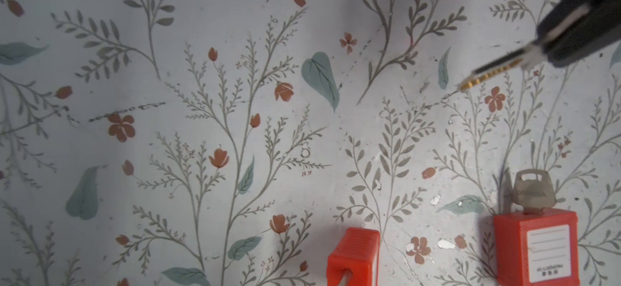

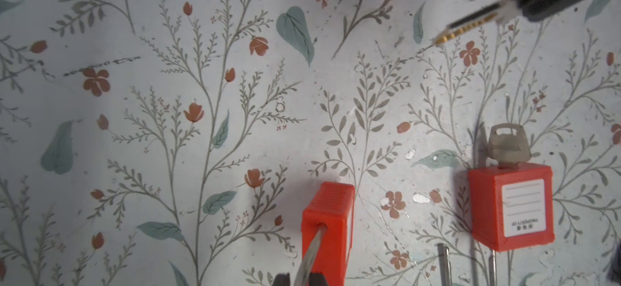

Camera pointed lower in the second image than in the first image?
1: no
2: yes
2
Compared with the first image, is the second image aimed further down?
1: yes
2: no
1
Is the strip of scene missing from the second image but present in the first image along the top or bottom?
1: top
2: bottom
1
